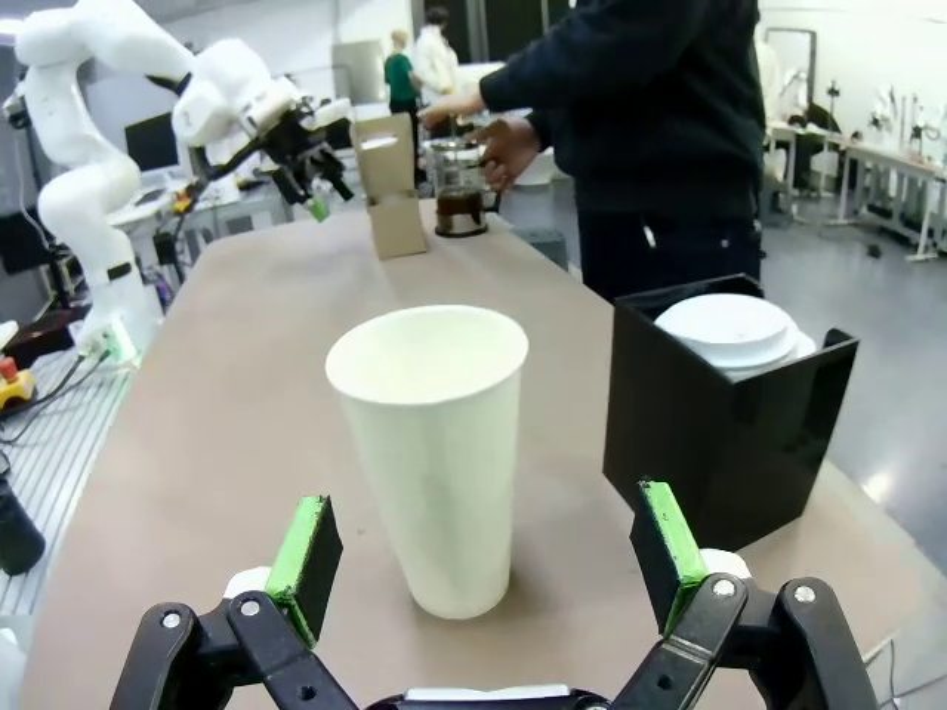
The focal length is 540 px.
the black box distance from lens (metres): 0.245
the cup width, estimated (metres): 0.073
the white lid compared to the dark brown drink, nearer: white lid
